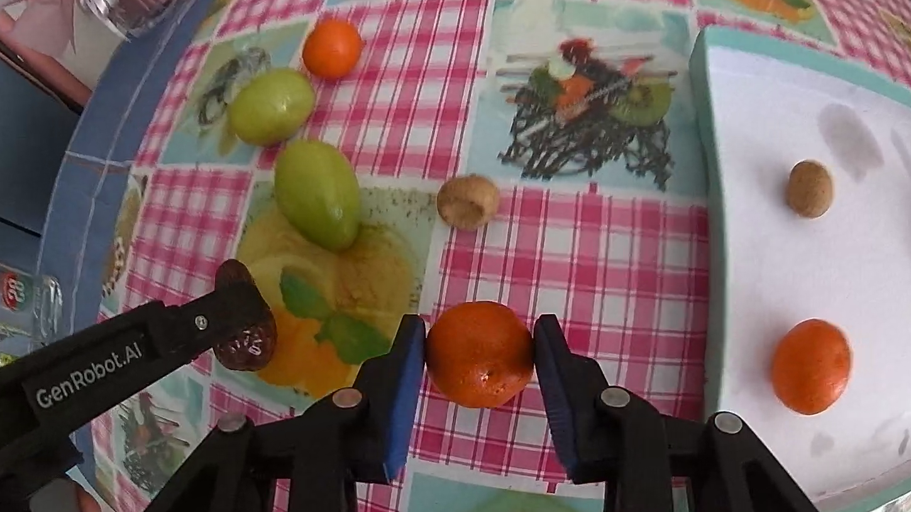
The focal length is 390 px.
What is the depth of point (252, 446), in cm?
5.9
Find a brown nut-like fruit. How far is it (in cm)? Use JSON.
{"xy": [468, 199], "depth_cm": 14.6}
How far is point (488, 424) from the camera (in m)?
0.140
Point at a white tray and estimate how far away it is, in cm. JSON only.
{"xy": [776, 105], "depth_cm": 14.9}
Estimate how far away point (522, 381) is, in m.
0.112
